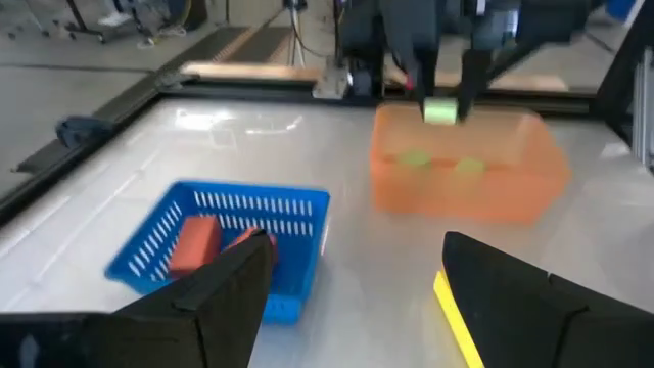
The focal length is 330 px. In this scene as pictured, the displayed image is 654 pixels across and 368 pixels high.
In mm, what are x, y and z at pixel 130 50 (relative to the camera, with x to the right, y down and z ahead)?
(-2077, -1420, 3407)

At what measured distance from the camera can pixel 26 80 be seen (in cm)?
289.5

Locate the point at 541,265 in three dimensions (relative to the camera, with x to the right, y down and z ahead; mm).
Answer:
(187, 69, 291)

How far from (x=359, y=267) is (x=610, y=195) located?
308mm

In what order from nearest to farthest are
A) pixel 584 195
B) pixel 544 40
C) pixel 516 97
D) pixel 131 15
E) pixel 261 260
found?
pixel 261 260
pixel 544 40
pixel 584 195
pixel 516 97
pixel 131 15

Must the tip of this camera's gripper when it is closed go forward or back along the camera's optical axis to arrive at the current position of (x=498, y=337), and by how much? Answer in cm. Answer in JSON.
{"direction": "back", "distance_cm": 3.2}

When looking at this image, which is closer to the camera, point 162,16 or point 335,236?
point 335,236

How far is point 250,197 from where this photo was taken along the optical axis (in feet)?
1.02

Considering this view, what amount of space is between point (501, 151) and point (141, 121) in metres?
0.54

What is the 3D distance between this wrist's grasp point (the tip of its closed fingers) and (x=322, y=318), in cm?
17.5

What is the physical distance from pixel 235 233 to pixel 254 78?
0.38 metres

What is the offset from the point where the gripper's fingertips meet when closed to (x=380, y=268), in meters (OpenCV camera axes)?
(0.035, 0.054, 0.186)

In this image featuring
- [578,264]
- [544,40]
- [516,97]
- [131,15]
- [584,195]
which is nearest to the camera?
[544,40]

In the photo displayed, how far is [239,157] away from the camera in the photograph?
1.454 feet

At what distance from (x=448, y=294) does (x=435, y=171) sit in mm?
109

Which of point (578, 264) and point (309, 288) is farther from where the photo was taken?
point (578, 264)

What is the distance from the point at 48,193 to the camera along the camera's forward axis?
0.40 meters

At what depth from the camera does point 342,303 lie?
0.891ft

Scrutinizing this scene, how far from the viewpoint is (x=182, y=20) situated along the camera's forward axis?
12.517ft

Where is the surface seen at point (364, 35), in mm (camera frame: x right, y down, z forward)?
(47, -206, 446)

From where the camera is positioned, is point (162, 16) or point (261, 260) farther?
point (162, 16)

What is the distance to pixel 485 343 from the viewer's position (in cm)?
8.3

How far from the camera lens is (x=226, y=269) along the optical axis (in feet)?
0.25

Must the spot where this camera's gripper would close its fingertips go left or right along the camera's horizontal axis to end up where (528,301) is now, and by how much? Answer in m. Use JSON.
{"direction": "right", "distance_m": 0.031}

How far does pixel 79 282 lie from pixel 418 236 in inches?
12.40

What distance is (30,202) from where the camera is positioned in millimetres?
382

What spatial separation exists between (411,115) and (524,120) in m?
0.13
